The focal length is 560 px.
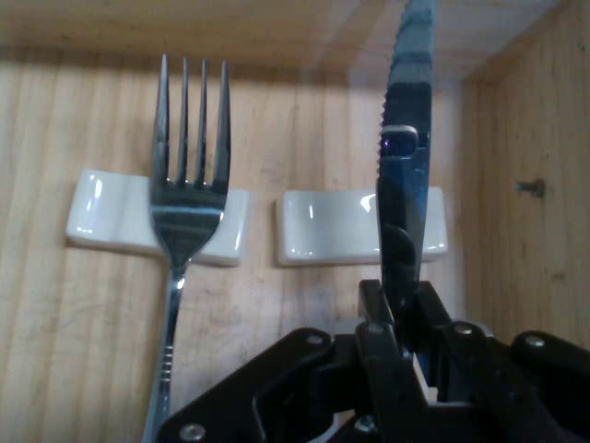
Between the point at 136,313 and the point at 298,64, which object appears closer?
the point at 136,313

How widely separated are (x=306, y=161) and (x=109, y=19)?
105 mm

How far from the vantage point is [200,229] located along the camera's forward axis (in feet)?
0.766

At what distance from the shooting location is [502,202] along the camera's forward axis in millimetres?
254

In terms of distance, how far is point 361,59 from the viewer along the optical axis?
26.1 cm

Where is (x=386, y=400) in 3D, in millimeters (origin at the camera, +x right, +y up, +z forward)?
(17, -33, 104)

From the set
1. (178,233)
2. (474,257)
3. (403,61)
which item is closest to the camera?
(403,61)

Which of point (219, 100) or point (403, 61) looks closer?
point (403, 61)

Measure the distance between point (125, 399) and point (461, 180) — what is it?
18.1 cm

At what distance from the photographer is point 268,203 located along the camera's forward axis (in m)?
0.259

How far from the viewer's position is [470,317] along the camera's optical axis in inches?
10.05

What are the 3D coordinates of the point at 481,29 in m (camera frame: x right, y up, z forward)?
(0.078, 0.080, 0.235)

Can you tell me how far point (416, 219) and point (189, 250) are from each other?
10.3 cm

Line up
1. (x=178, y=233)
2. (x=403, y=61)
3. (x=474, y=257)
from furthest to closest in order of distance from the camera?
(x=474, y=257) > (x=178, y=233) > (x=403, y=61)

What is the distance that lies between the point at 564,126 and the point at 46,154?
0.218m

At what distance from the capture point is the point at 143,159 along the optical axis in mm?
259

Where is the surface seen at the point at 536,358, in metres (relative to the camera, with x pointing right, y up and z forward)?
(0.055, -0.032, 0.130)

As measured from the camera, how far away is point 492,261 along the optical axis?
0.257 m

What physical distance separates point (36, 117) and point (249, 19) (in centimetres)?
10.9

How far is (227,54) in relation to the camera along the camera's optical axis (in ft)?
0.858

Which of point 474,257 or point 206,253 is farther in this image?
point 474,257

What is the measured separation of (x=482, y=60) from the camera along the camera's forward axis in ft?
0.849

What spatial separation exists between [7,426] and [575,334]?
0.221 meters
